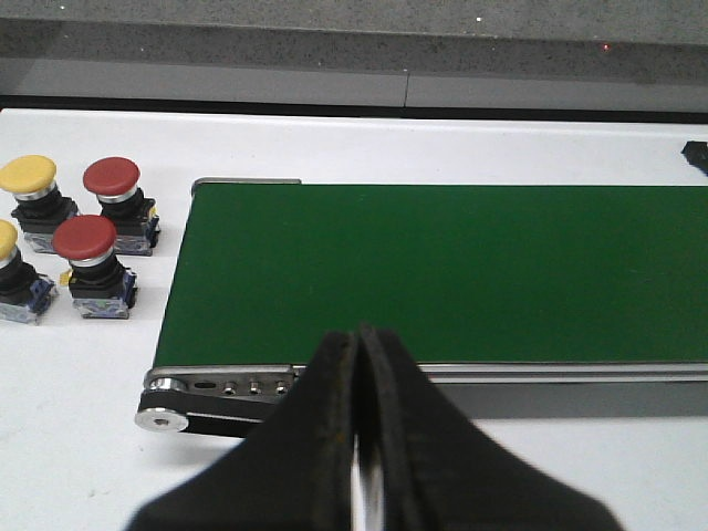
1. How deep is the yellow button near [28, 174] relative to the fingertips, in the gripper's pointing direction? Measure in mm.
286
2. What's the approach-axis offset to the green conveyor belt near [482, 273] from the fingertips? Measure in mm.
228
3. left or right of the jaws: the red button near [84, 237]
left
4. how far forward must the claw go to be level with the red button near [84, 237]
Measure in mm.
234
5. How far do I shift left or right to line up with the yellow button near [28, 174]? Measure in mm. Use signs: + is right.
-226
